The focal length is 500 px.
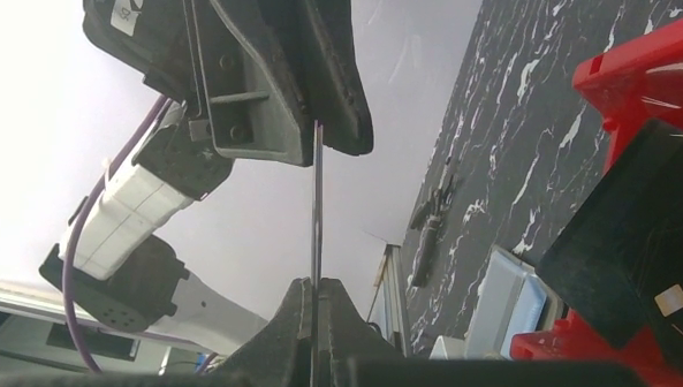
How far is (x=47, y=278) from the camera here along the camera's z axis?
456 mm

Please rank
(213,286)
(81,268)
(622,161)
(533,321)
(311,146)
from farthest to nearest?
(213,286) > (81,268) > (533,321) > (622,161) > (311,146)

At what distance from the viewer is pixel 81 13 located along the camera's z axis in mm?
762

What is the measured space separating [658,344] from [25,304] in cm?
109.9

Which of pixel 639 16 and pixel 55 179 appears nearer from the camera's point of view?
pixel 639 16

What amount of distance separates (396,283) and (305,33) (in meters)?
0.678

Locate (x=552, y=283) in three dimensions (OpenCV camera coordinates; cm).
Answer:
(10.0, 4.3, 23.6)

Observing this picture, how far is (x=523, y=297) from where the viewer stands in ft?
1.079

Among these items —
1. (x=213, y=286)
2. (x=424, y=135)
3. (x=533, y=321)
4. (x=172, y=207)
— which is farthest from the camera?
(x=213, y=286)

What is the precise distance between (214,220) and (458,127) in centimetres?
49.2

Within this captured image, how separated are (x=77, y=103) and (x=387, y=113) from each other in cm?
51.6

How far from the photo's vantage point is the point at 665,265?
0.192 metres

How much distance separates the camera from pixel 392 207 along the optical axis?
2.923ft

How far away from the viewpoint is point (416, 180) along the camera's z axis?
2.836 ft

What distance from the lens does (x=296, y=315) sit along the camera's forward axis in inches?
4.12

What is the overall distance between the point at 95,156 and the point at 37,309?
14.35 inches

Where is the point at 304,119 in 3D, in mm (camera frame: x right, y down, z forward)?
(-12, -24, 165)

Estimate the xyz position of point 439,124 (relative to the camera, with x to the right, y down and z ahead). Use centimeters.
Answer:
(15.7, -10.9, 81.9)

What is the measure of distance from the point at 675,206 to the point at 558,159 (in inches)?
7.08

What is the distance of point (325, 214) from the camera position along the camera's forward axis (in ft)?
2.980

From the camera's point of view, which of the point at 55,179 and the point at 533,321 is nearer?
the point at 533,321

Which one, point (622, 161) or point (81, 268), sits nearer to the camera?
point (622, 161)

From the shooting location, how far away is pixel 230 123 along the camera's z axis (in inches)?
8.46
